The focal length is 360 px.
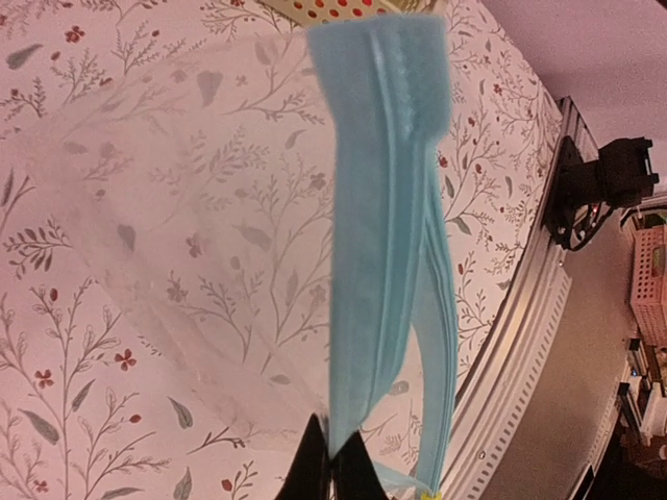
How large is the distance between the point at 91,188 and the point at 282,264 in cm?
14.7

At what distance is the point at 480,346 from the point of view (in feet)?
1.118

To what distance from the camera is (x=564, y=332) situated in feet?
1.395

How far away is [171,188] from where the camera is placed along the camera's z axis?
0.225 m

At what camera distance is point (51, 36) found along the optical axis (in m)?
0.184

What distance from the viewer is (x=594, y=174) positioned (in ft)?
1.291

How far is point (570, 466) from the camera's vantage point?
0.436m

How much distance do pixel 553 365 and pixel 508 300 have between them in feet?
0.506

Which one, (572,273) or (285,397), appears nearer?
(285,397)

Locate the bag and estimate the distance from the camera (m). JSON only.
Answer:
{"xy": [198, 208], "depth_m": 0.232}

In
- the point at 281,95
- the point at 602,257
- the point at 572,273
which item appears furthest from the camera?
the point at 602,257

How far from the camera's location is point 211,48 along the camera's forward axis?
0.802ft

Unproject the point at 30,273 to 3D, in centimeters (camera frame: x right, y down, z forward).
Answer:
(-19.6, 1.8, 17.5)

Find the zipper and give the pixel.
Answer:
[381, 208]

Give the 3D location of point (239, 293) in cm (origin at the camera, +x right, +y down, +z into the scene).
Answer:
(-6.3, 3.3, 23.9)

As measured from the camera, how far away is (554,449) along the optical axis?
40.7 cm

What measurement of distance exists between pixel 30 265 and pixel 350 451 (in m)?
0.228

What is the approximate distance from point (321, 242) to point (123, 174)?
153mm

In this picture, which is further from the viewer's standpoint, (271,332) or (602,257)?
(602,257)
